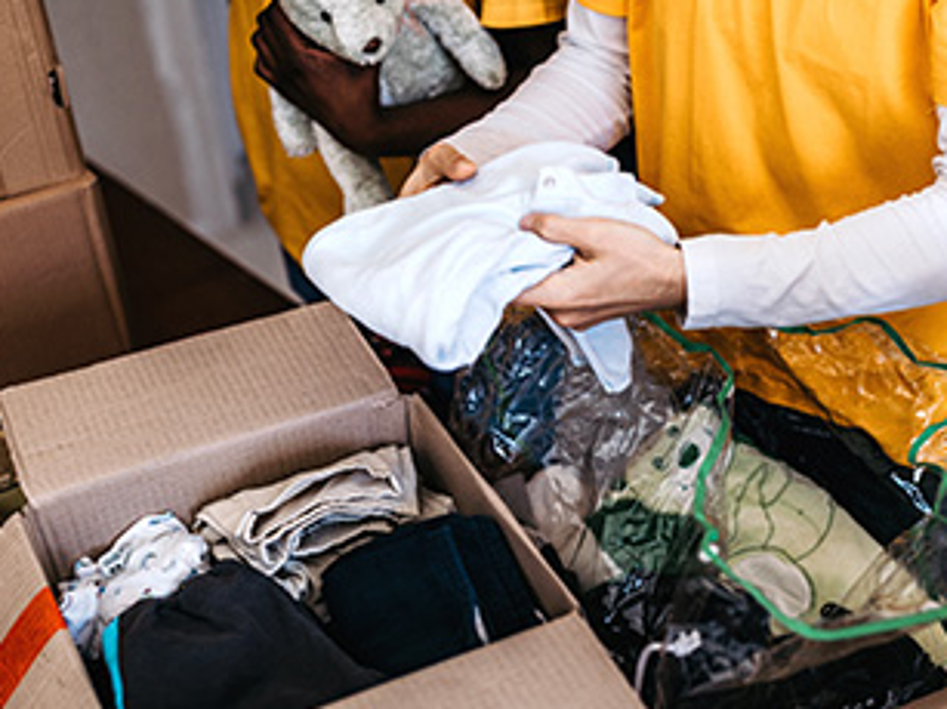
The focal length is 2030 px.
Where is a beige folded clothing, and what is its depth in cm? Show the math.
Pixel: (319, 516)
Endpoints: (211, 547), (448, 497)
Apparent size = √((448 − 211)² + (547 − 497)²) = 242 px
True size ≈ 20.8 cm
Depth = focal length × true size ÷ apparent size = 2030 × 20.8 ÷ 242 = 174.5 cm
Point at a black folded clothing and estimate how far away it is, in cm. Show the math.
Pixel: (220, 664)
Endpoints: (106, 685), (377, 673)
Apparent size = √((377 − 106)² + (685 − 673)²) = 271 px
True size ≈ 21.1 cm
Depth = focal length × true size ÷ apparent size = 2030 × 21.1 ÷ 271 = 158.1 cm
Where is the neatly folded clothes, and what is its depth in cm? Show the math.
Pixel: (479, 254)
Endpoints: (322, 288), (661, 217)
Apparent size = √((661 − 322)² + (288 − 217)²) = 346 px
True size ≈ 29.3 cm
Depth = focal length × true size ÷ apparent size = 2030 × 29.3 ÷ 346 = 171.9 cm
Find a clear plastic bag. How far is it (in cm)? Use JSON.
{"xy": [754, 522], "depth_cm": 164.8}
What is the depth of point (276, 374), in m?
1.831
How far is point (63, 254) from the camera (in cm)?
226.4
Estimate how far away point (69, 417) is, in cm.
177.7
